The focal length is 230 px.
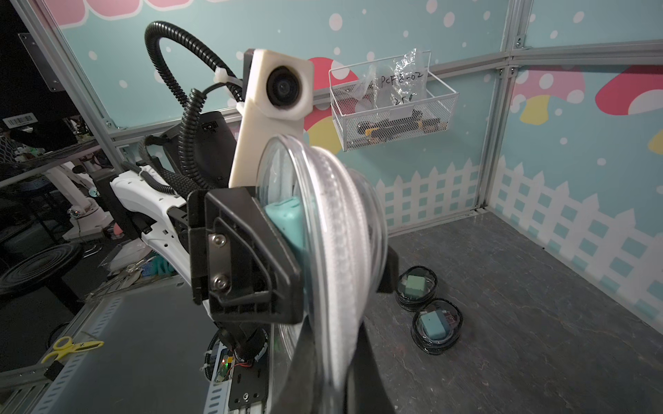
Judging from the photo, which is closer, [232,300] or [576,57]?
[232,300]

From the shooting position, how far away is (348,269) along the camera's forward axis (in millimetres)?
71

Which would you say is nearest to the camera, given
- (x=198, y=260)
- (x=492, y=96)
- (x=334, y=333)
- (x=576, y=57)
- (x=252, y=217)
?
(x=334, y=333)

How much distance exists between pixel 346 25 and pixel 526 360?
0.729m

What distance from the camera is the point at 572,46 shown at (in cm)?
48.0

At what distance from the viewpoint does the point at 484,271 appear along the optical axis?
57.6 cm

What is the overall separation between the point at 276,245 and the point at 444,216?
2.874 ft

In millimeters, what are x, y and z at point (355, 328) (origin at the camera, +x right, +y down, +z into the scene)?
(9, 35, 69)

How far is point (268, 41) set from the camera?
527mm

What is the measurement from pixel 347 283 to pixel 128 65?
0.680m

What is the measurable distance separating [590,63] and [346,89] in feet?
1.575

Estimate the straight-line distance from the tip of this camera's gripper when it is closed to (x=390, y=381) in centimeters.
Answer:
43.2

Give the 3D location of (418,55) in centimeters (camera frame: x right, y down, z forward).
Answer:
(21.5, -31.6, 54.1)

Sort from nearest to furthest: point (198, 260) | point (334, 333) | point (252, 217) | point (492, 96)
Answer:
point (334, 333), point (252, 217), point (198, 260), point (492, 96)

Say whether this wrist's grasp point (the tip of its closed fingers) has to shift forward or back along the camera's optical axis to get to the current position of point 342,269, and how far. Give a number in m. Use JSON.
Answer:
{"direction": "back", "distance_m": 0.025}

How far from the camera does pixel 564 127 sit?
0.543 m

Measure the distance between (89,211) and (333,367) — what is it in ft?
4.718

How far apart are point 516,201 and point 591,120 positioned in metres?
0.268

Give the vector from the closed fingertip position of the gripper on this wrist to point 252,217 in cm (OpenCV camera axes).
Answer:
(-3.3, -4.4, 0.9)

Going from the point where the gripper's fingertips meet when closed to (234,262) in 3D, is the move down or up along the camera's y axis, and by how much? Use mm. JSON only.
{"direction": "up", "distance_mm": 22}

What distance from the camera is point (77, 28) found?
1.514 feet

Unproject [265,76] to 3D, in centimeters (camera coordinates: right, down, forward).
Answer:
(-3.2, -6.3, 12.5)

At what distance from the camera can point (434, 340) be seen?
0.442 m

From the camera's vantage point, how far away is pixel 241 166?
140 mm

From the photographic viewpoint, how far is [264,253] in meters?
0.088

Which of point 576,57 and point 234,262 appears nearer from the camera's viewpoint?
point 234,262
